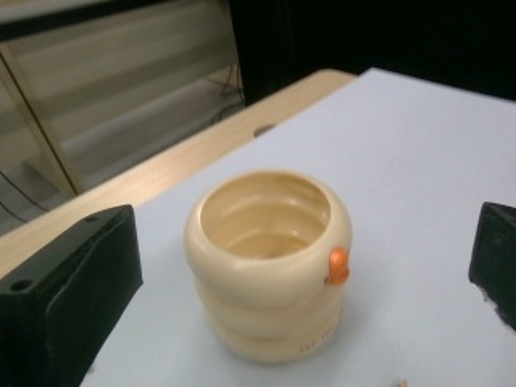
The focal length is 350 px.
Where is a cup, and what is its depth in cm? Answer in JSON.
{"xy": [268, 234], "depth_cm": 26.7}
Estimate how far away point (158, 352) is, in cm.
24.6
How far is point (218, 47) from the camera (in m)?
1.753
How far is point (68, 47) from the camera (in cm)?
122.8
